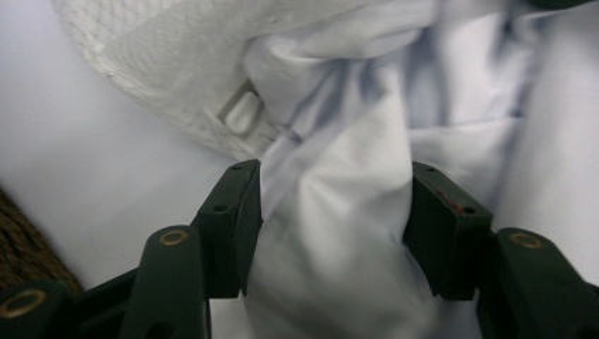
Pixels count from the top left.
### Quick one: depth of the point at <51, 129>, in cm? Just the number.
15.9

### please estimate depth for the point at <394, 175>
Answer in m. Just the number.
0.087

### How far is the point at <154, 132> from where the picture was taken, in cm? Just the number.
16.1

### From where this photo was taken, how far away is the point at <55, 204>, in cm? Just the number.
15.7

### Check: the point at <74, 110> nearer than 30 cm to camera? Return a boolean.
True

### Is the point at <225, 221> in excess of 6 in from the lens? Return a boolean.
False

